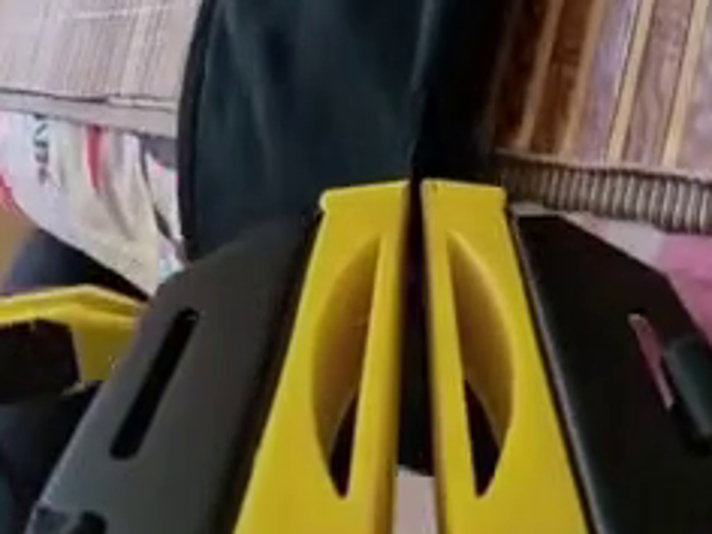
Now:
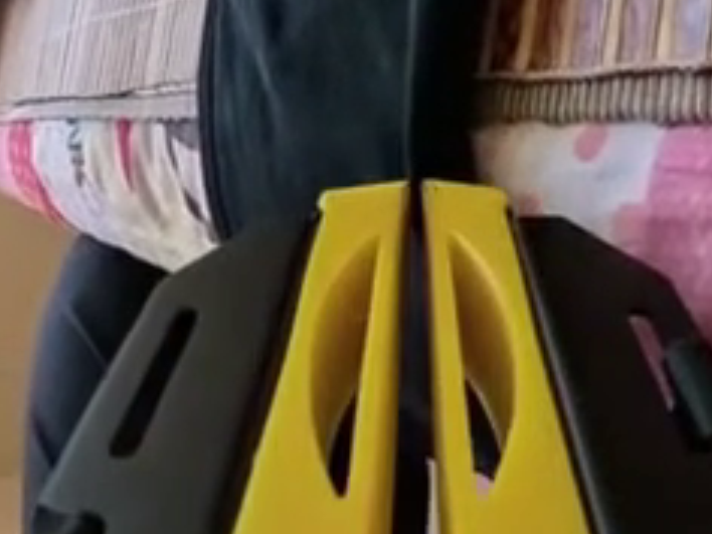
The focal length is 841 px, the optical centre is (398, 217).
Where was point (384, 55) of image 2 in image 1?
[383, 113]
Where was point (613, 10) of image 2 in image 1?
[623, 106]
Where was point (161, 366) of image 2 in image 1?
on the gripper
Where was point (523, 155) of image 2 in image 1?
hidden
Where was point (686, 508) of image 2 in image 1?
on the gripper
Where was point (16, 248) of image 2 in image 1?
out of view
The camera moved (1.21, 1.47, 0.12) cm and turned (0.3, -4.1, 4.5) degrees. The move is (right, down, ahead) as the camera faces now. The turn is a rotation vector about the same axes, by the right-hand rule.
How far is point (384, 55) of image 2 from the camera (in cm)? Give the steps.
In image 1: (383, 113)
Lens distortion: small
Corrected for the turn = (383, 113) rotated by (-0.3, 4.1, -4.5) degrees = (435, 117)
Disparity in y = 117 - 55 = 62 px
Pixels from centre = 117 - 217 = -100 px
Depth = (focal length · move down - pixels from centre · move ahead) / disparity = (841 · 1.47 - (-100) · 0.12) / 62 = (1236.27 - (-12)) / 62 = 1248.27 / 62 = 20.1 cm
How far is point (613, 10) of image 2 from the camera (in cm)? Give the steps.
In image 1: (623, 106)
Lens distortion: too large to triangulate
Depth by eye ≈ 15.4 cm
